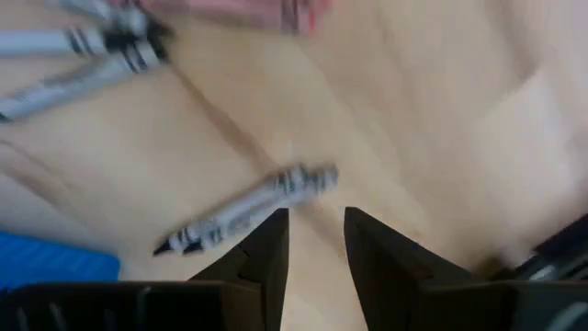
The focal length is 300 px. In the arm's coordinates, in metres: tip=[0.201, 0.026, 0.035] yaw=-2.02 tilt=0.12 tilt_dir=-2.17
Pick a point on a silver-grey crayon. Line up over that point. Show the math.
Silver-grey crayon: pixel (141, 56)
Going straight down, the gripper lands at: (302, 168)
Gap right in the image ≈ -0.069 m
Gap up in the image ≈ 0.055 m
Image right, in the arm's axes = (cos(yaw), sin(yaw)) = (cos(-2.02), sin(-2.02)) = (-0.434, -0.901)
Image up, in the arm's axes = (-sin(yaw), cos(yaw)) = (0.901, -0.434)
Move = gap right · image right + gap up · image up = -0.069 · (-0.434, -0.901) + 0.055 · (0.901, -0.434) = (0.080, 0.038) m
New position = tip + move = (0.201, 0.026) + (0.080, 0.038) = (0.281, 0.064) m
Length of the move = √(0.080² + 0.038²) = 0.089 m
Lined up to begin with (within 0.02 m)? 0.089 ≥ 0.02, so no
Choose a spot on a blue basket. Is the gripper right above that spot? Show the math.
Blue basket: pixel (38, 261)
Going straight down, the gripper lands at: (302, 168)
Gap right in the image ≈ -0.122 m
Gap up in the image ≈ -0.031 m
Image right, in the arm's axes = (cos(yaw), sin(yaw)) = (cos(-2.02), sin(-2.02)) = (-0.434, -0.901)
Image up, in the arm's axes = (-sin(yaw), cos(yaw)) = (0.901, -0.434)
Move = gap right · image right + gap up · image up = -0.122 · (-0.434, -0.901) + (-0.031) · (0.901, -0.434) = (0.025, 0.123) m
New position = tip + move = (0.201, 0.026) + (0.025, 0.123) = (0.226, 0.149) m
Length of the move = √(0.025² + 0.123²) = 0.126 m
Lined up (within 0.02 m)? 0.126 ≥ 0.02, so no
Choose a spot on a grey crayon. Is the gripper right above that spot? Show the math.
Grey crayon: pixel (78, 41)
Going straight down, the gripper lands at: (302, 168)
Gap right in the image ≈ -0.091 m
Gap up in the image ≈ 0.060 m
Image right, in the arm's axes = (cos(yaw), sin(yaw)) = (cos(-2.02), sin(-2.02)) = (-0.434, -0.901)
Image up, in the arm's axes = (-sin(yaw), cos(yaw)) = (0.901, -0.434)
Move = gap right · image right + gap up · image up = -0.091 · (-0.434, -0.901) + 0.060 · (0.901, -0.434) = (0.094, 0.056) m
New position = tip + move = (0.201, 0.026) + (0.094, 0.056) = (0.295, 0.082) m
Length of the move = √(0.094² + 0.056²) = 0.109 m
Lined up (within 0.02 m)? 0.109 ≥ 0.02, so no
